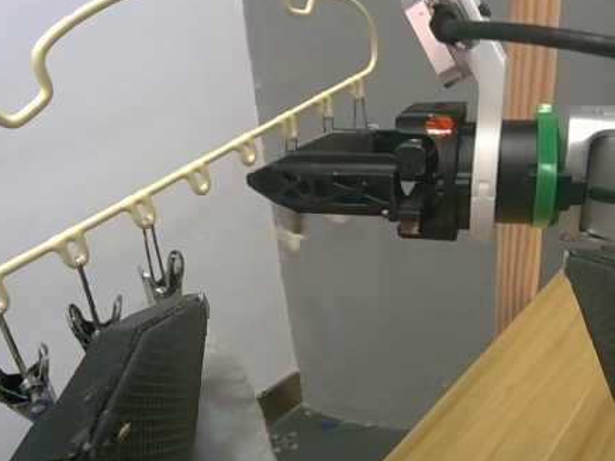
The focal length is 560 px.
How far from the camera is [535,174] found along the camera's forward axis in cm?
21.5

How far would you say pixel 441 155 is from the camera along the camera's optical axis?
0.225m

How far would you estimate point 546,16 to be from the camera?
45.3 cm

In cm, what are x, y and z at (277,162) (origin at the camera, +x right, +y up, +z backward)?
(-1.2, 3.0, -24.8)

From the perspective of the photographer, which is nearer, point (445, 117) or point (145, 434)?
point (145, 434)

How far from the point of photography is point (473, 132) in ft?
0.746

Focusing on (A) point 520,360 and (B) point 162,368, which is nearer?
(B) point 162,368

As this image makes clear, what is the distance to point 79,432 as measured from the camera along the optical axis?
6.4 centimetres

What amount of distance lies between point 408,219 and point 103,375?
17.2 centimetres

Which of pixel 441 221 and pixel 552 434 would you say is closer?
pixel 441 221

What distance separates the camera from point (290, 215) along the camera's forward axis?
0.264 meters

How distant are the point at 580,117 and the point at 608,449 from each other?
0.895 feet

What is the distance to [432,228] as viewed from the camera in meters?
0.235

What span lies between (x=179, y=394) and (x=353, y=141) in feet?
0.598

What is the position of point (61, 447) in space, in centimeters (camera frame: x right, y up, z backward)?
(-2.7, -2.4, -6.3)

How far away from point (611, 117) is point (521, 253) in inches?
13.39

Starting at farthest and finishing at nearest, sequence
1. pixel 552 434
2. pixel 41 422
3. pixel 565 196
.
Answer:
pixel 552 434, pixel 565 196, pixel 41 422

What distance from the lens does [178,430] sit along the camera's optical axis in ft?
0.280

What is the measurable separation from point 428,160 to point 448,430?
10.74 inches

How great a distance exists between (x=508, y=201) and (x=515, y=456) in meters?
0.244

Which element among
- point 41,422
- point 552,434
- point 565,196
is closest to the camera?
point 41,422

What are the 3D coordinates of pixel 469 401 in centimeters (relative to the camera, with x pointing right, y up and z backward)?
(13.3, -14.0, -44.3)

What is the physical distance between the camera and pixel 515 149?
0.716ft
